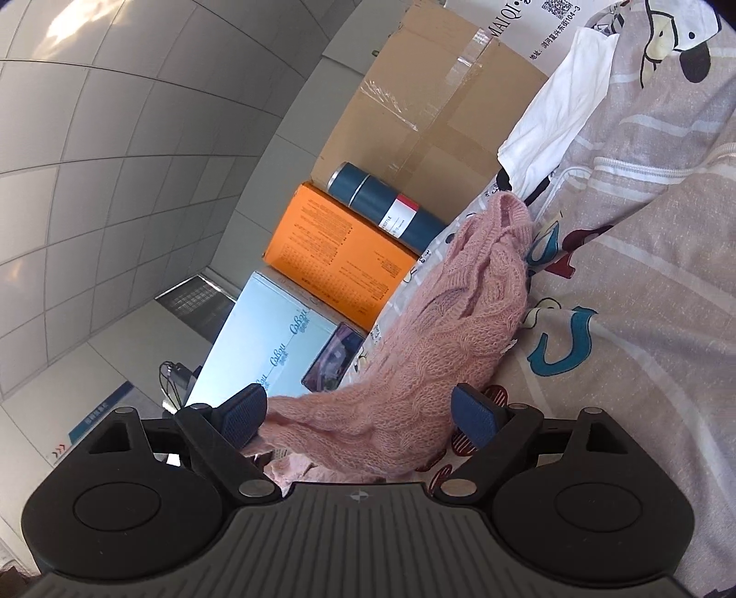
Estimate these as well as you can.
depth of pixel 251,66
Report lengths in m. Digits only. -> 2.47
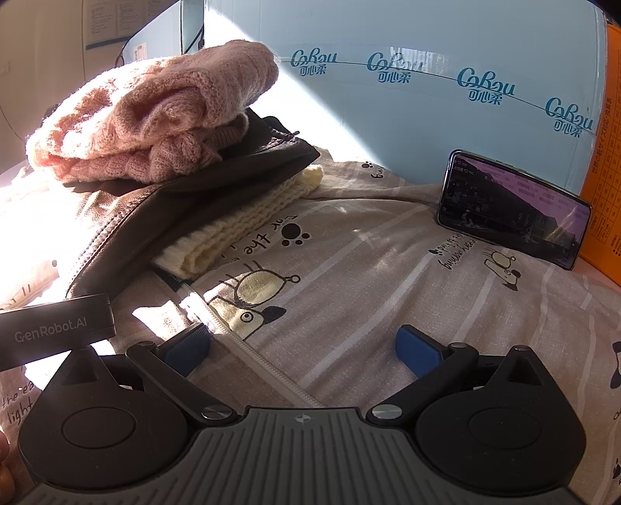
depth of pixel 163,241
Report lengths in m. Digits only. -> 0.17
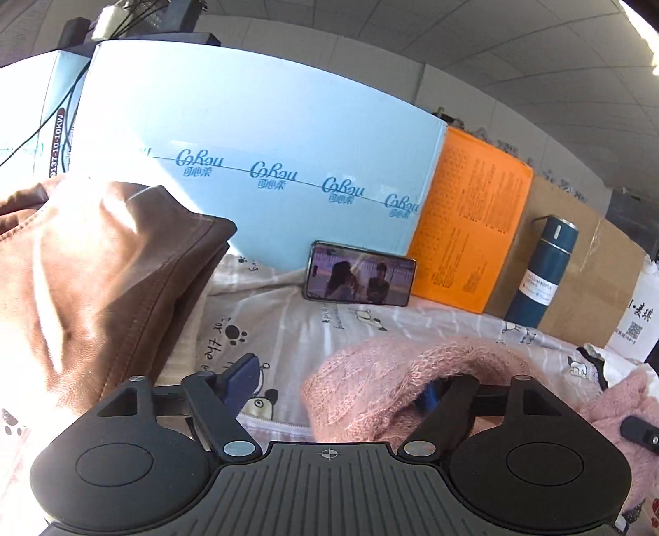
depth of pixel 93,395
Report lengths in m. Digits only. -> 0.11
